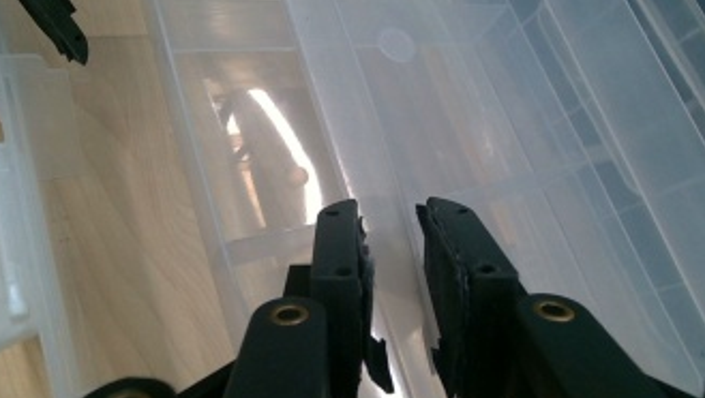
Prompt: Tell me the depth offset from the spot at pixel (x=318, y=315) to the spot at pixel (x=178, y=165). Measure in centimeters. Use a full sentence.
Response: The range offset of the spot at pixel (x=178, y=165) beyond the spot at pixel (x=318, y=315) is 21 cm.

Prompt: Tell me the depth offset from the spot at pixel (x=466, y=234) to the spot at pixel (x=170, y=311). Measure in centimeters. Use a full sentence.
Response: The range offset of the spot at pixel (x=170, y=311) beyond the spot at pixel (x=466, y=234) is 16 cm.

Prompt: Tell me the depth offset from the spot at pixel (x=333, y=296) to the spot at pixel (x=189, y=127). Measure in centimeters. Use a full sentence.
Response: The range offset of the spot at pixel (x=189, y=127) beyond the spot at pixel (x=333, y=296) is 21 cm.

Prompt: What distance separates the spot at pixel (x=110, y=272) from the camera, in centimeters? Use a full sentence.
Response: Looking through the camera, the spot at pixel (x=110, y=272) is about 24 cm away.

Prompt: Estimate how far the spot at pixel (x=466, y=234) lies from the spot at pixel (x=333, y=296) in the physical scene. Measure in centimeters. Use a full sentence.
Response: The spot at pixel (x=466, y=234) lies at a distance from the spot at pixel (x=333, y=296) of about 3 cm.

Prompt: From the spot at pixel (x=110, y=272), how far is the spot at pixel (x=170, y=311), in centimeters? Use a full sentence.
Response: The actual distance between the spot at pixel (x=110, y=272) and the spot at pixel (x=170, y=311) is close to 4 cm.

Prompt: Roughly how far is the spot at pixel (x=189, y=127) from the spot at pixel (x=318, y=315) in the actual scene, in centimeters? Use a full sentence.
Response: A straight line from the spot at pixel (x=189, y=127) to the spot at pixel (x=318, y=315) would be 24 cm long.

